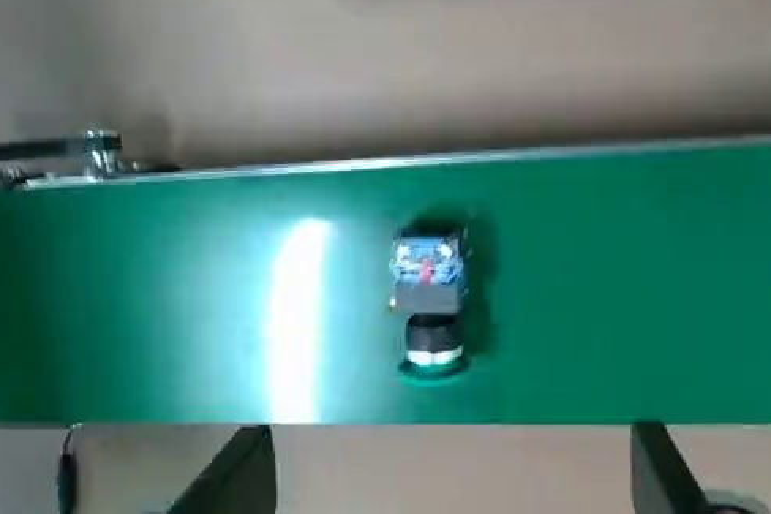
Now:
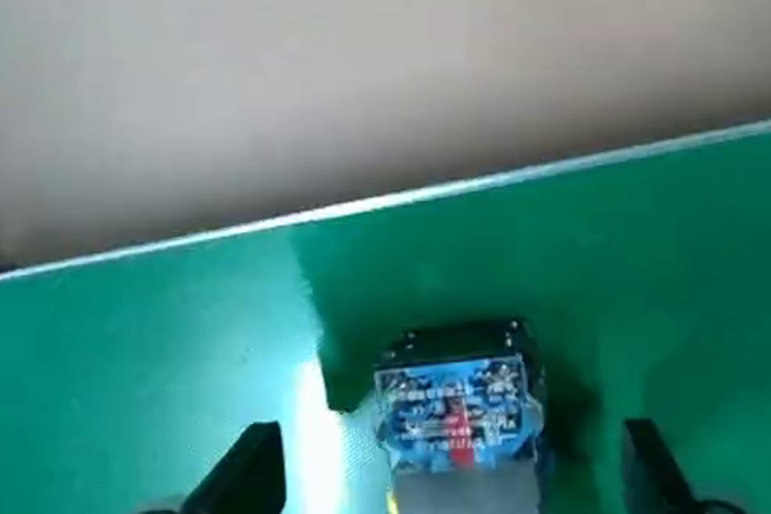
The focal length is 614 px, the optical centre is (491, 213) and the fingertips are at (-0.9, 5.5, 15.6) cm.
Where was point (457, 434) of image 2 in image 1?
[425, 271]
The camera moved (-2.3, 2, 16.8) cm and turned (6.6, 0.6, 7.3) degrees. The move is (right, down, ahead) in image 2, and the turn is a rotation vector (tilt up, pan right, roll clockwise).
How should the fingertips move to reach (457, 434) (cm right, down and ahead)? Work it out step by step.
Match in image 1: (425, 271)
Lens distortion: small
Corrected for the turn = (425, 271) rotated by (-6.6, -0.6, -7.3) degrees = (430, 352)
Disparity in y = 352 - 434 = -82 px
Pixels from centre = 352 - 213 = 139 px
Depth = (focal length * move down - pixels from centre * move ahead) / disparity = (614 * 2 - 139 * 16.8) / (-82) = (1228 - 2335.2) / (-82) = -1107.2 / (-82) = 13.5 cm
Right of the camera = (x - centre x) * depth / focal length = (457 - 491) * 13.5 / 614 = -0.7 cm
Down from the camera = (y - centre y) * depth / focal length = (434 - 213) * 13.5 / 614 = 4.9 cm
Offset = (right, down, depth) - fingertips = (-0.7, 4.9, 13.5) - (-0.9, 5.5, 15.6) = (0.2, -0.6, -2.1) cm
Is that point where the fingertips would close? yes
